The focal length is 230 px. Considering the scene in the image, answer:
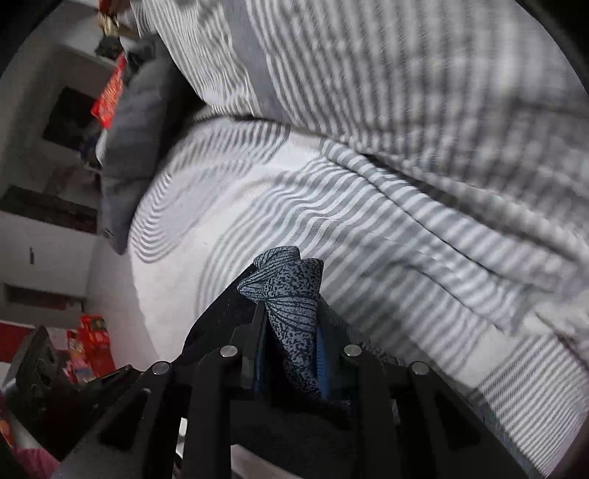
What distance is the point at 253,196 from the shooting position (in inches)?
11.29

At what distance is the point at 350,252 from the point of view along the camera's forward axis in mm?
208

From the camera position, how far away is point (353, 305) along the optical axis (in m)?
0.203

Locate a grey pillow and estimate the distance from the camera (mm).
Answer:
(136, 155), 394 mm

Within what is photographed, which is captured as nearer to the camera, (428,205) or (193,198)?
(428,205)

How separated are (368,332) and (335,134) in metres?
0.189

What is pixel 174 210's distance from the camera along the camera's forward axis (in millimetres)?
378

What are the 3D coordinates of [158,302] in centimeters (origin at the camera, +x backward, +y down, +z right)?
(-35.7, 9.2, -23.8)

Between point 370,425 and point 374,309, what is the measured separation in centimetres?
16.1

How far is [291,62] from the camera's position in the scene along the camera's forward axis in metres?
0.142

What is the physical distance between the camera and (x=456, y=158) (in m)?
0.102

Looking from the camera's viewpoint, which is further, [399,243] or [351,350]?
[399,243]

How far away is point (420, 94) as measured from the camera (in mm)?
89

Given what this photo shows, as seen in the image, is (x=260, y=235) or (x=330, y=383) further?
(x=260, y=235)

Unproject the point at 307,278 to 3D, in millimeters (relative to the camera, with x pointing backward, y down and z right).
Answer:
(-118, 14, 9)

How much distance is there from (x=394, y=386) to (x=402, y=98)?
0.481 ft

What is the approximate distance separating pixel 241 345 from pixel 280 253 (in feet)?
0.218

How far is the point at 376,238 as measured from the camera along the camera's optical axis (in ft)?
0.630
